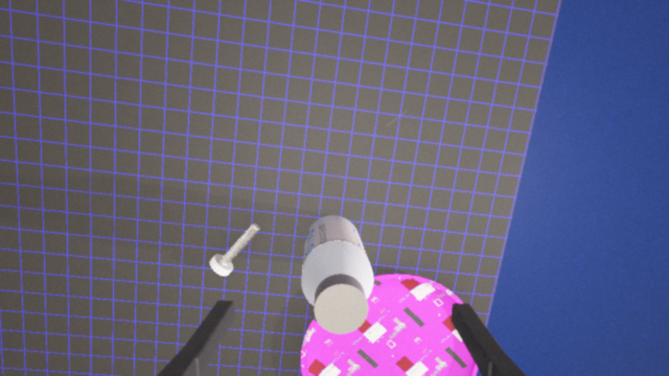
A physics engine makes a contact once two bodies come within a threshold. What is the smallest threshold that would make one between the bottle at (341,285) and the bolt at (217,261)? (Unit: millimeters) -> About 39 millimetres.
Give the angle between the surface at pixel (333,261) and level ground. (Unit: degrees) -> About 64°.
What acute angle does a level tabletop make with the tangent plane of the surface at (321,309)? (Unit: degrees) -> About 0°.
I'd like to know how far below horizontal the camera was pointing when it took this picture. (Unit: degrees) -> About 79°.
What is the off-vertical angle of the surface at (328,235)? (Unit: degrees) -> About 0°.
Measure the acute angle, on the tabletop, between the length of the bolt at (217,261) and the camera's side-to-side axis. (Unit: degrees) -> About 47°.
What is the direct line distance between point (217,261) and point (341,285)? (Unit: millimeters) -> About 138 millimetres.
